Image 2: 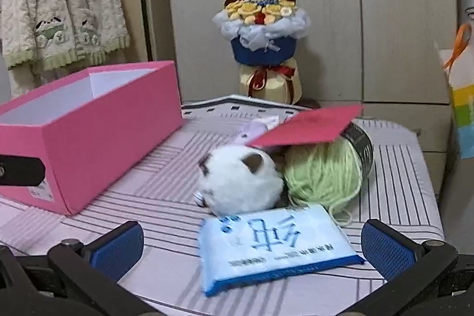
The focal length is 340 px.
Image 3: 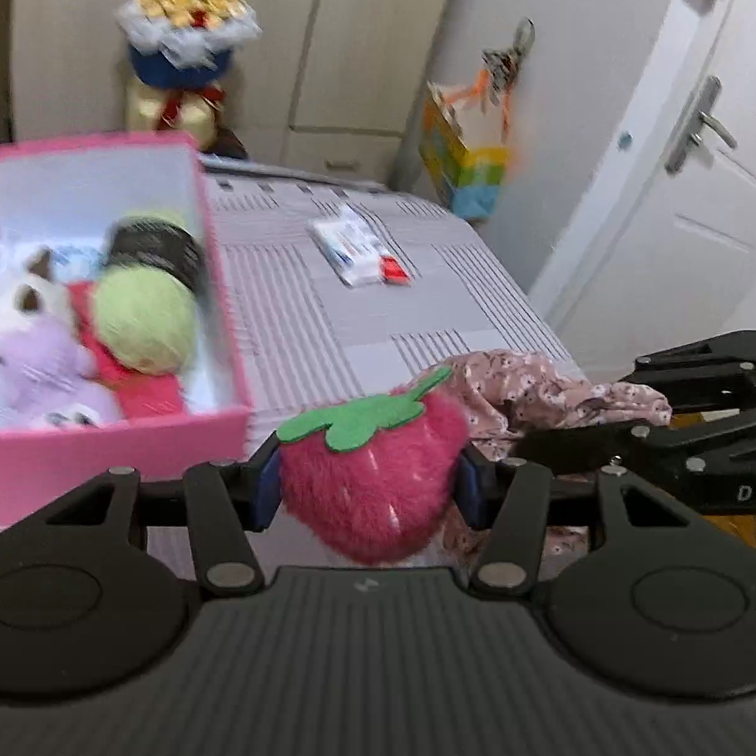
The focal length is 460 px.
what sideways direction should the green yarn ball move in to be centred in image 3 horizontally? right
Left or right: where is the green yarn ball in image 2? right
